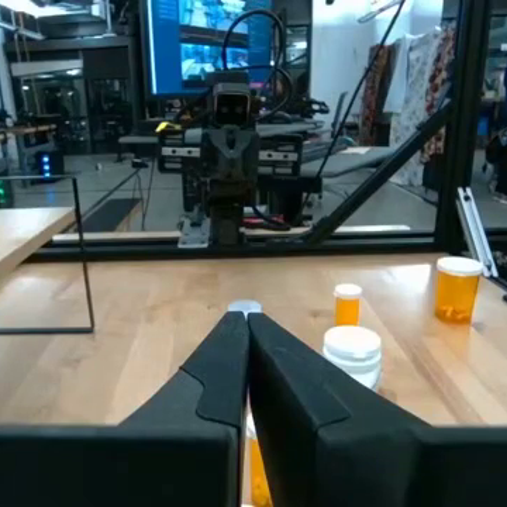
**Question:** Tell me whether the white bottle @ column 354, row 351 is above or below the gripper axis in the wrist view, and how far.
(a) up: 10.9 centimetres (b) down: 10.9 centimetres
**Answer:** b

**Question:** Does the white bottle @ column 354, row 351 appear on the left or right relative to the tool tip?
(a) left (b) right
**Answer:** b

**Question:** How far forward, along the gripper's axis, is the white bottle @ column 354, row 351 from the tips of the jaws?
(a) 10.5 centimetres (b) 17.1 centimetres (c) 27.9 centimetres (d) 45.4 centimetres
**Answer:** b

